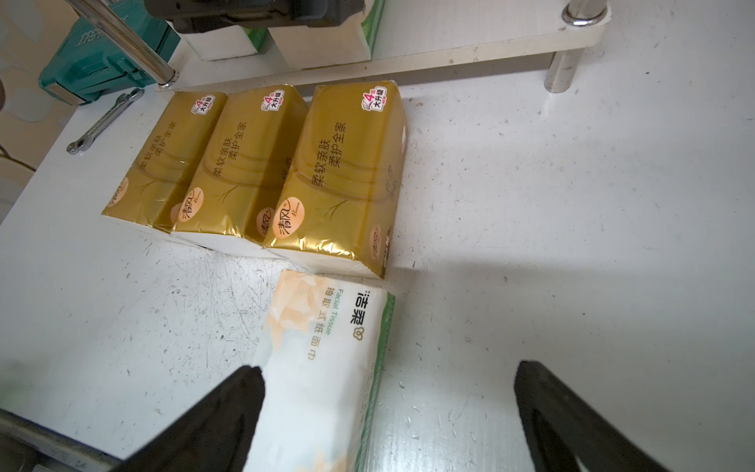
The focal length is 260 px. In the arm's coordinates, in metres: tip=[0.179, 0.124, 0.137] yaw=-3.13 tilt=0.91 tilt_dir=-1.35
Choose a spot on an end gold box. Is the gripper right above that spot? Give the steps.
End gold box: pixel (331, 230)
Going straight down, the gripper lands at: (426, 369)
Offset right in the picture ≈ -0.057 m
Offset up in the picture ≈ 0.089 m
Picture right, in the arm's axes = (cos(yaw), sin(yaw)) = (cos(-3.13), sin(-3.13)) = (-1.000, -0.012)
Picture up, in the arm's axes = (-sin(yaw), cos(yaw)) = (0.012, -1.000)
Move = offset right × picture right + offset up × picture up = -0.057 × (-1.000, -0.012) + 0.089 × (0.012, -1.000) = (0.058, -0.088) m
Target = tip + move = (0.179, 0.124) + (0.058, -0.088) = (0.237, 0.036) m
Length of the move = √(0.058² + (-0.088)²) = 0.105 m
Lined up (within 0.02 m)? 0.105 ≥ 0.02, so no
